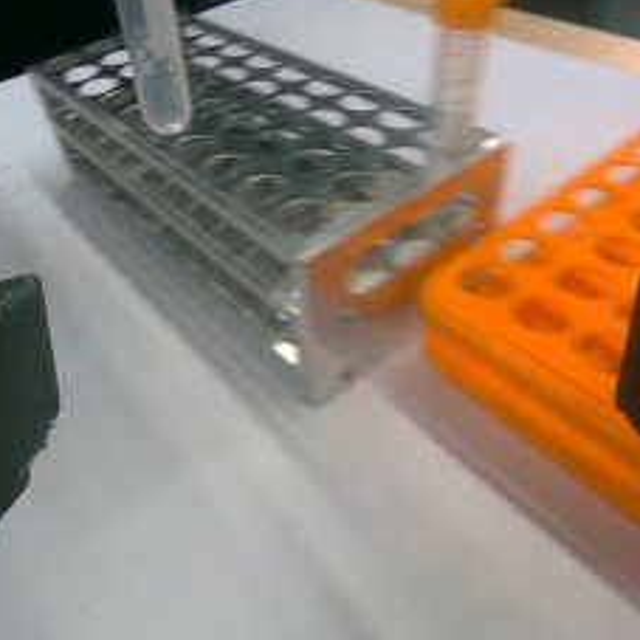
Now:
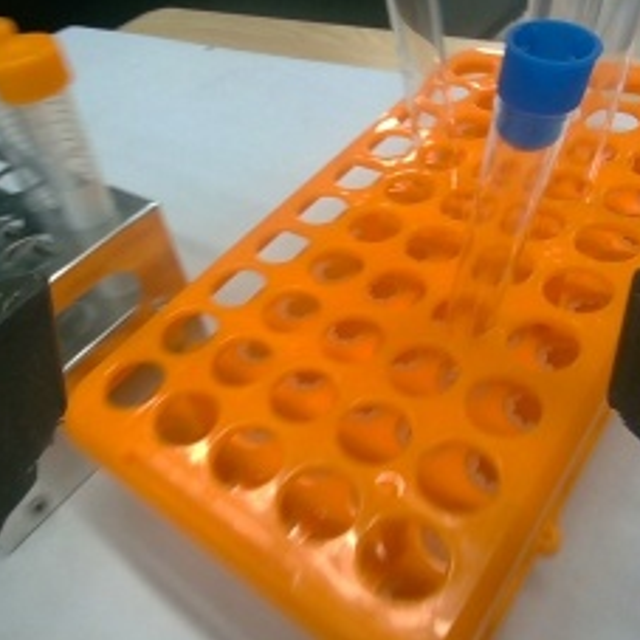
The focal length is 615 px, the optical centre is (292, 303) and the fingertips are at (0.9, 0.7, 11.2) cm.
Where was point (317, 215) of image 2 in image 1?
[623, 178]
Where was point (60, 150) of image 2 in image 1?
[446, 80]
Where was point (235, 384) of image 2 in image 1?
[581, 296]
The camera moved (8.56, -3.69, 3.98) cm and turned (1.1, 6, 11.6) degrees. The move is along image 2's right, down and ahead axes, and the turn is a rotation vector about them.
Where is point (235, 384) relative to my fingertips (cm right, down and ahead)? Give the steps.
Same point in image 1: (581, 296)
Lens distortion: small
Without the rotation = (581, 296) rotated by (-1.1, -6, -11.6) degrees = (500, 259)
Shift in x = 500 - 235 = 265 px
Pixels from centre = 500 - 292 = 208 px
Depth = (focal length · move right - pixels from centre · move ahead) / shift = (615 · 8.56 - 208 · 3.98) / 265 = (5264.4 - 827.84) / 265 = 4436.56 / 265 = 16.7 cm
Right of the camera = (x - centre x) · depth / focal length = (235 - 292) · 16.7 / 615 = -1.5 cm
Down from the camera = (y - centre y) · depth / focal length = (384 - 303) · 16.7 / 615 = 2.2 cm
From the fingertips = (right, down, depth) - fingertips = (-1.5, 2.2, 16.7) - (0.9, 0.7, 11.2) = (-2.4, 1.5, 5.5) cm
Between the fingers? no
